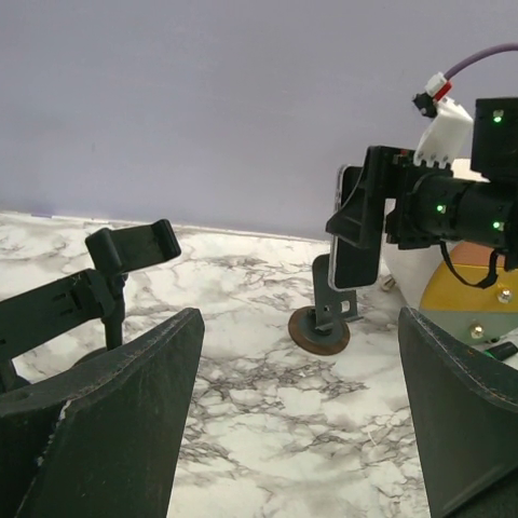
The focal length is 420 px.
Want the black clamp holder at (8, 328) farther from the image centre? Push it from which side, left or right?
right

If the robot's leftward approach in the camera view was meant to end in line with the phone at (353, 267), which error did it make, stopped short or overshot?
overshot

In the camera image, with column numbers increasing leftward, does the phone at (353, 267) have a smaller or larger column number than the gripper?
smaller

